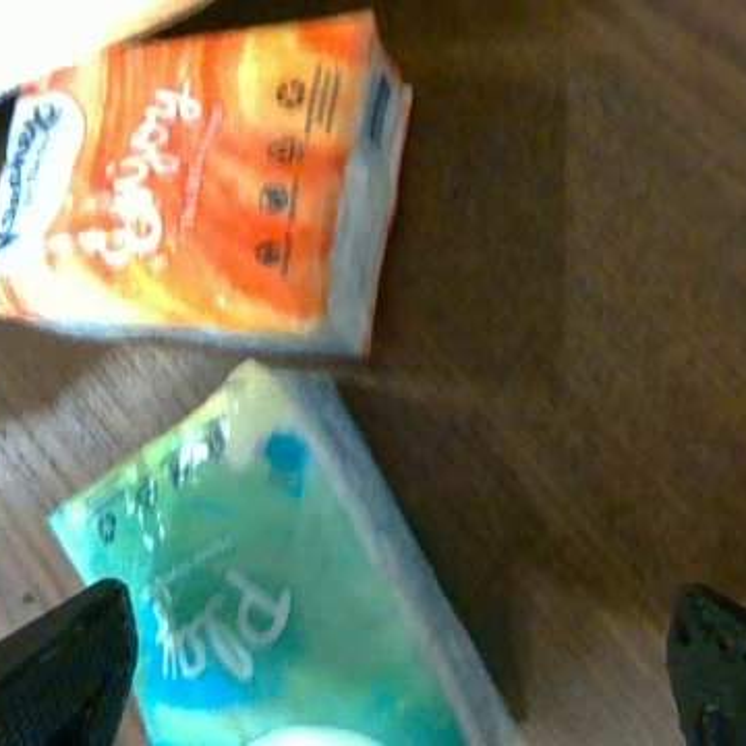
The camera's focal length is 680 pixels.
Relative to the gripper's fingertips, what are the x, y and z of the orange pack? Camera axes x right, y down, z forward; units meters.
[-0.032, -0.062, 0.011]

